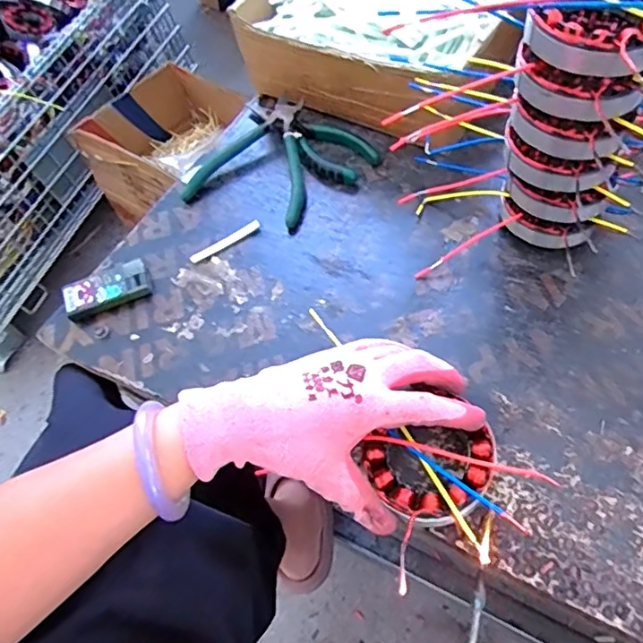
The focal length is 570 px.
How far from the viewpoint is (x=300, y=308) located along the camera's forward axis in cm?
47.5

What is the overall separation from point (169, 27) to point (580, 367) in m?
1.26

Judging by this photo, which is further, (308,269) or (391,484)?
(308,269)

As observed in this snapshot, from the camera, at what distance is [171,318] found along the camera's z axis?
487 millimetres

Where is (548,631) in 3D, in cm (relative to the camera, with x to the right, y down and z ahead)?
(28.0, 38.0, 66.3)

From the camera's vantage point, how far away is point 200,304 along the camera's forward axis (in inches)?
19.26

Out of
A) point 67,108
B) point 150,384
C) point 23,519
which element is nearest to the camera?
point 23,519

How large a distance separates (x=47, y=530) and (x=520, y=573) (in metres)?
0.27

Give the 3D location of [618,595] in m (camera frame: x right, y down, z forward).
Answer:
(0.182, 0.167, 0.325)

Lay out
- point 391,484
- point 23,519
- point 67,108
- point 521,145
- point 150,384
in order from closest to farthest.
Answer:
point 23,519, point 391,484, point 521,145, point 150,384, point 67,108

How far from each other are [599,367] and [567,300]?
64mm

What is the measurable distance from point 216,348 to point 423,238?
0.20 m

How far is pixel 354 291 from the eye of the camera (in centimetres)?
47.4

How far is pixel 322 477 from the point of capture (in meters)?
0.34

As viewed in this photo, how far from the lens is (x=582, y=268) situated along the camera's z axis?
0.45 m

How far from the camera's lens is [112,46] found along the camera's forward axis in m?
1.21

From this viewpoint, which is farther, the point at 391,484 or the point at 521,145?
the point at 521,145

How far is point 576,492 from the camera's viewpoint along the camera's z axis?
0.36m

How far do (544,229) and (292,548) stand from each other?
49.2 cm

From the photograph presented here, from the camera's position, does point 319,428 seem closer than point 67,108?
Yes

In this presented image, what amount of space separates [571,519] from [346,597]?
1.972 ft

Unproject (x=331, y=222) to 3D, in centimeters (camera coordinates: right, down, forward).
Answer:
(1.2, -9.0, 51.4)

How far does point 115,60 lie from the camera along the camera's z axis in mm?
1227
